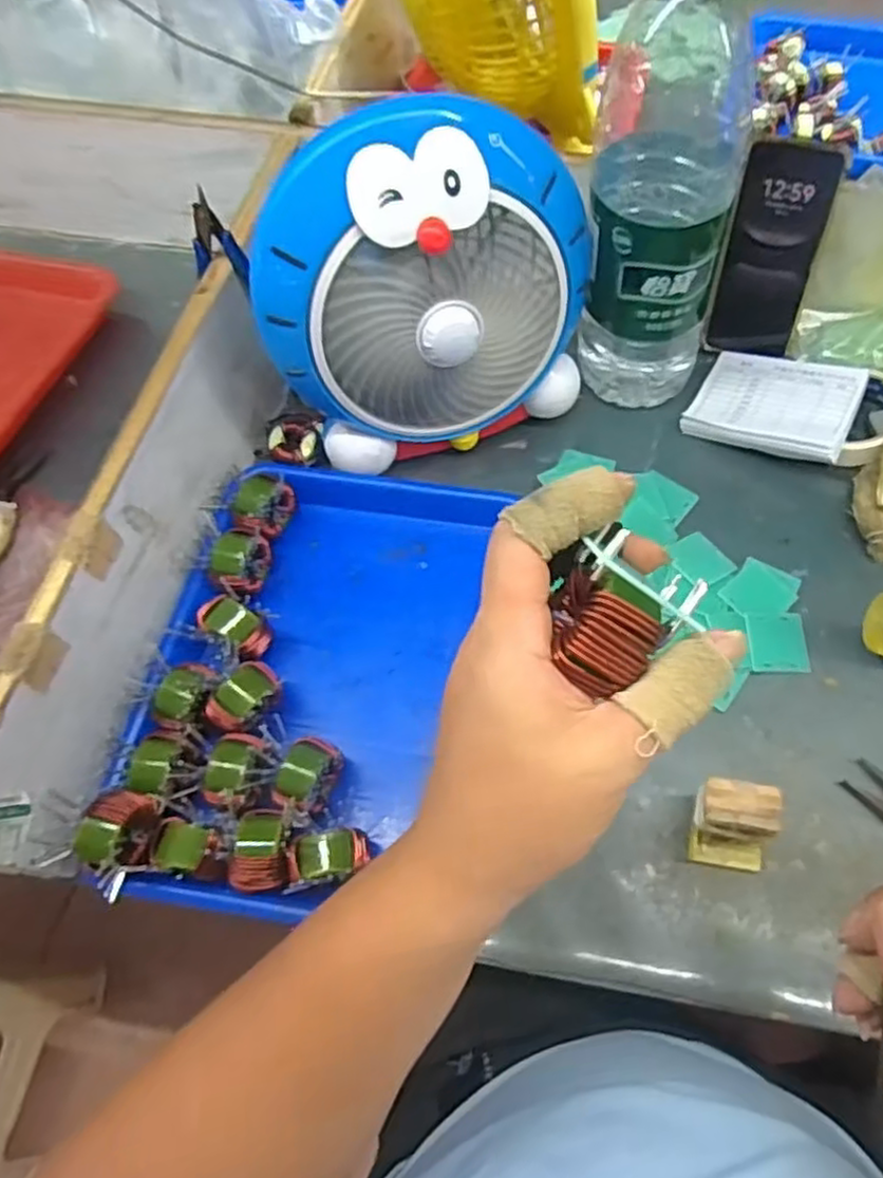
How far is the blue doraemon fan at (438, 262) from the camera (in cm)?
53.1
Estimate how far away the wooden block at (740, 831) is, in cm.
47.4
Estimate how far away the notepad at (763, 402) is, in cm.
63.3
